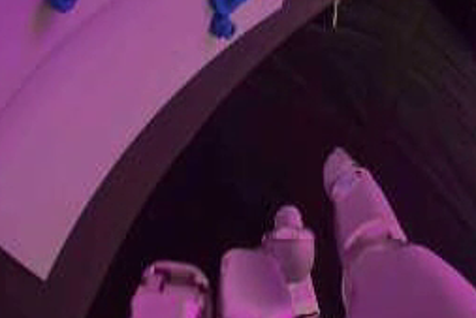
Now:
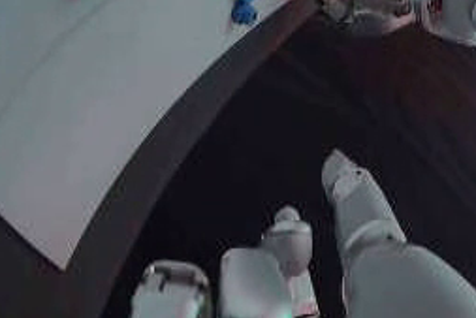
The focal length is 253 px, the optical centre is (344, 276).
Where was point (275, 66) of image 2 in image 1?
[269, 75]
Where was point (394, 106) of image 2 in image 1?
[388, 116]
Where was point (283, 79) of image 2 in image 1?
[276, 88]
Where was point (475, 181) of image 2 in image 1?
[469, 192]
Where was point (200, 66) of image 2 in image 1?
[177, 82]
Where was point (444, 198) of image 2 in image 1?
[438, 209]
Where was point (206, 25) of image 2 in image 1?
[180, 42]
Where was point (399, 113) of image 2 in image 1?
[394, 123]
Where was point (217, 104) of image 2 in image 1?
[200, 117]
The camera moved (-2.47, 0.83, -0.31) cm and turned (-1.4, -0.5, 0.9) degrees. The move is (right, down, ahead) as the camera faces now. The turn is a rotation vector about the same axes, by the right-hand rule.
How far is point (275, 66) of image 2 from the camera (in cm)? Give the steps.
Match in image 1: (269, 75)
Lens distortion: too large to triangulate
Depth by eye ~ 78.7 cm
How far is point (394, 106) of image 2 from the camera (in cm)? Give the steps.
Match in image 1: (388, 116)
Lens distortion: too large to triangulate
Depth by eye ~ 103.6 cm
